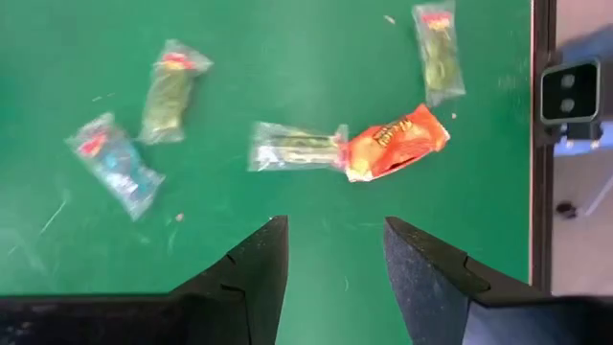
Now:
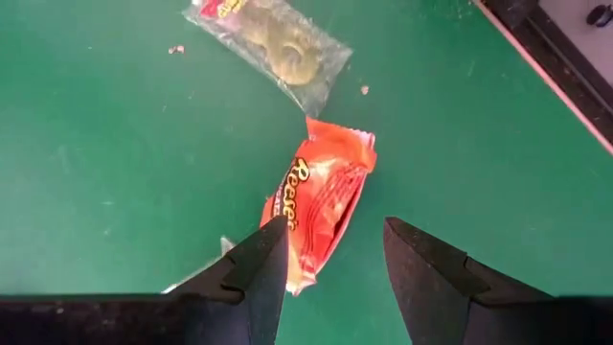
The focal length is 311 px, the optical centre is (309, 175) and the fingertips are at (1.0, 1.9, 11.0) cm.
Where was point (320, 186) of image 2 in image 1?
[407, 139]
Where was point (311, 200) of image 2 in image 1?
[398, 142]
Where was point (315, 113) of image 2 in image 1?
[428, 106]
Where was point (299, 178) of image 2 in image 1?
[402, 128]
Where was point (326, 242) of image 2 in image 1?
[385, 169]
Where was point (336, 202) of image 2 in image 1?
[406, 153]
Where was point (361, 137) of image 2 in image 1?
[444, 133]
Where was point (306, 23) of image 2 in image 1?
[456, 61]
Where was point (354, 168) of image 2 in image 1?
[430, 143]
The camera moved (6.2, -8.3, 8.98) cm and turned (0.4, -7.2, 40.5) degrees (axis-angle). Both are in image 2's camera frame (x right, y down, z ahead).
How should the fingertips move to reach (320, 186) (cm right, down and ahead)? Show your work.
Same point in image 1: (407, 139)
Lens distortion: small
Without the rotation = (407, 139) rotated by (-0.4, 7.2, -40.5) degrees = (399, 69)
Disparity in y = 69 − 186 = -117 px
Pixels from centre = 69 − 175 = -106 px
Depth = (focal length × move down − pixels from centre × move ahead) / disparity = (311 × (-8.3) − (-106) × 8.98) / (-117) = (-2581.3 − (-951.88)) / (-117) = -1629.42 / (-117) = 13.9 cm
Right of the camera = (x − centre x) × depth / focal length = (320 − 309) × 13.9 / 311 = 0.5 cm
Down from the camera = (y − centre y) × depth / focal length = (186 − 175) × 13.9 / 311 = 0.5 cm
Offset = (right, down, depth) − fingertips = (0.5, 0.5, 13.9) − (1.0, 1.9, 11.0) = (-0.5, -1.4, 2.9) cm
Is that point where the fingertips would close? no
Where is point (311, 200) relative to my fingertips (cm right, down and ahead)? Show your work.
Same point in image 1: (398, 142)
Lens distortion: small
Without the rotation = (398, 142) rotated by (-0.4, 7.2, -40.5) degrees = (394, 78)
Disparity in y = 78 − 200 = -122 px
Pixels from centre = 78 − 175 = -97 px
Depth = (focal length × move down − pixels from centre × move ahead) / disparity = (311 × (-8.3) − (-97) × 8.98) / (-122) = (-2581.3 − (-871.06)) / (-122) = -1710.24 / (-122) = 14.0 cm
Right of the camera = (x − centre x) × depth / focal length = (311 − 309) × 14.0 / 311 = 0.1 cm
Down from the camera = (y − centre y) × depth / focal length = (200 − 175) × 14.0 / 311 = 1.1 cm
Offset = (right, down, depth) − fingertips = (0.1, 1.1, 14.0) − (1.0, 1.9, 11.0) = (-0.9, -0.8, 3.0) cm
Is that point where the fingertips would close? no
